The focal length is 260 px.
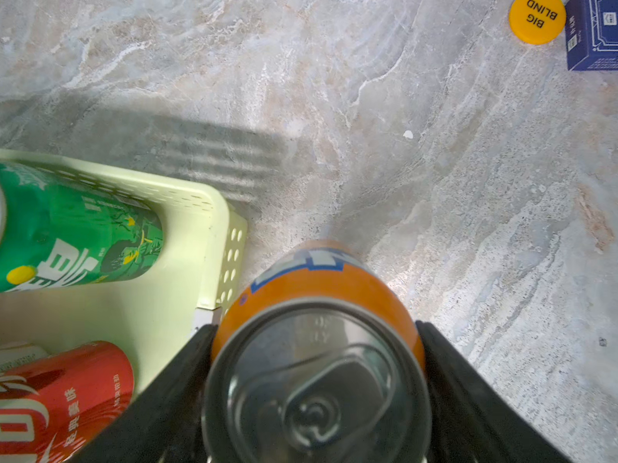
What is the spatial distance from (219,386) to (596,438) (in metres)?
0.298

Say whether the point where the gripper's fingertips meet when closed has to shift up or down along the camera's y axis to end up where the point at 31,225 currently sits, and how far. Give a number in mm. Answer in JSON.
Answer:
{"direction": "up", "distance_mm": 52}

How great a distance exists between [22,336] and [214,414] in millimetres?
271

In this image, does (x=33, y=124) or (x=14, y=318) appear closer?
(x=14, y=318)

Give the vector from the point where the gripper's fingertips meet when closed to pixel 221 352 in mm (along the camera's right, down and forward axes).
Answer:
(-25, -20, -27)

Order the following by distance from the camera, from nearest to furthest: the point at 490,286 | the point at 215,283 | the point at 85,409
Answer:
the point at 215,283 < the point at 85,409 < the point at 490,286

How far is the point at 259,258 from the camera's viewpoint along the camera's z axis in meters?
0.228

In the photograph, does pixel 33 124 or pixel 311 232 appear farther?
pixel 33 124

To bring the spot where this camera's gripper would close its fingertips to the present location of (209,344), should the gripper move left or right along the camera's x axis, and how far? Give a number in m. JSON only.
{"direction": "left", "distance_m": 0.031}

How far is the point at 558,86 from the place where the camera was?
23.8 centimetres

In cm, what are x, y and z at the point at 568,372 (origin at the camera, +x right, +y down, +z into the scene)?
(20.7, 10.5, 20.5)

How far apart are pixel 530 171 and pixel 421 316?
15.6 centimetres

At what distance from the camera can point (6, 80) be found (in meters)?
0.267

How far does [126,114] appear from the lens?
0.256 m

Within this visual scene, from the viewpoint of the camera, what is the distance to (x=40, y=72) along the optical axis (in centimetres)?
26.7

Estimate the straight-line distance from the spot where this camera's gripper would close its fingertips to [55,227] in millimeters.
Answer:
152

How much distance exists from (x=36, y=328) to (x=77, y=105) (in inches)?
7.74

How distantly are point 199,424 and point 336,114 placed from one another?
23.7 cm

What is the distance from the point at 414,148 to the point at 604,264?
18.2cm

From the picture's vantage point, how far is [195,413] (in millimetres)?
69

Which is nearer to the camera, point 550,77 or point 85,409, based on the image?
point 85,409

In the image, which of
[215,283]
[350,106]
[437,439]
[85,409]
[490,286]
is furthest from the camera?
[350,106]

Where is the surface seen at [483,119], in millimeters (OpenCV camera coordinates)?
(161, -97, 237)

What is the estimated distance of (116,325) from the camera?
222 millimetres

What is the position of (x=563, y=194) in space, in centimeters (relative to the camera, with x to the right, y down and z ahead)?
(22.4, -3.1, 22.5)

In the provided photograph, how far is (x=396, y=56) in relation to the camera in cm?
25.0

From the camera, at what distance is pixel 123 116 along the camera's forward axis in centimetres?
25.6
